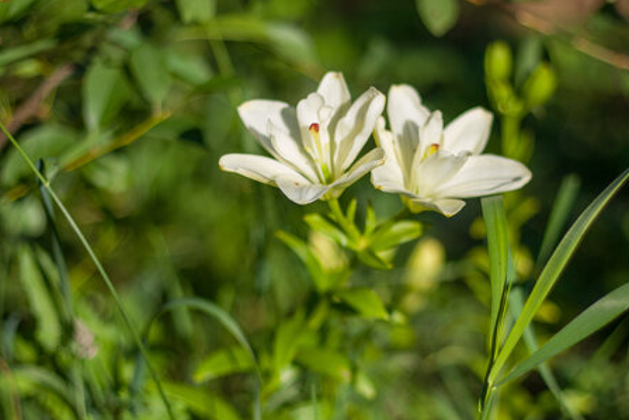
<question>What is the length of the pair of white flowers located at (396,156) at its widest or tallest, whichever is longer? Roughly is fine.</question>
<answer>22 cm</answer>
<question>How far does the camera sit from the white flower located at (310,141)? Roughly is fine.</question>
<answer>75 cm</answer>
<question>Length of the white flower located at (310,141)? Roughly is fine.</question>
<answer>12 cm</answer>
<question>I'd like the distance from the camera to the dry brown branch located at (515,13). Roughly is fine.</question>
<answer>100 cm</answer>
